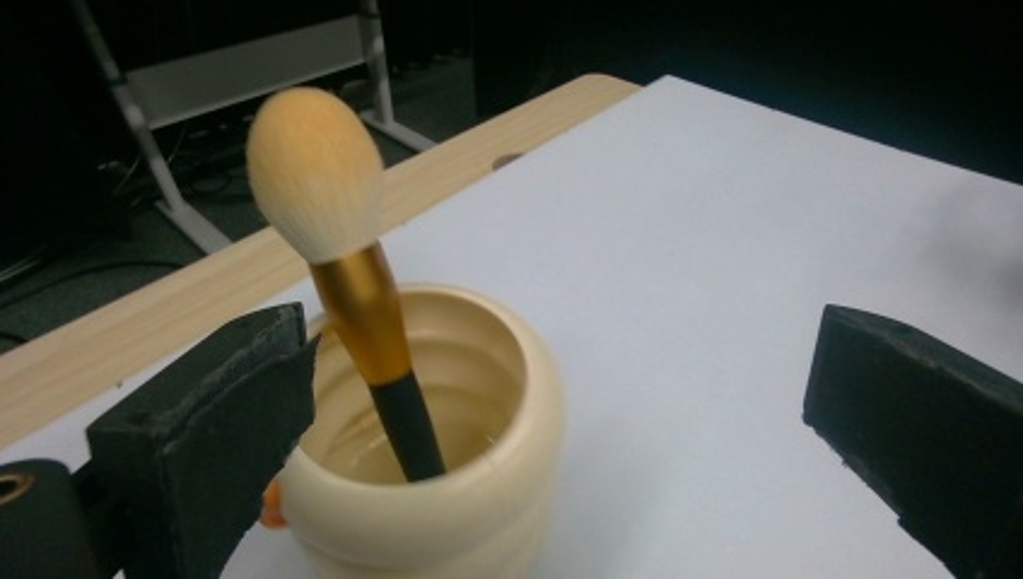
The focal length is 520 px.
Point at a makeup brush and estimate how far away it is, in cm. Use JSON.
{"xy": [310, 150], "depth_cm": 15.1}
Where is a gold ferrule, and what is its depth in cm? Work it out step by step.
Location: (353, 281)
Edges: (345, 256), (388, 382)
Size in pixels = sqrt((388 - 345)^2 + (382 - 256)^2) = 133 px
Real size: about 4.4 cm
Depth = focal length * real size / size in pixels = 520 * 4.4 / 133 = 17.2 cm
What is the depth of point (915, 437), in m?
0.072
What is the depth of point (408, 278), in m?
0.340
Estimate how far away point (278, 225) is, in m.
0.157
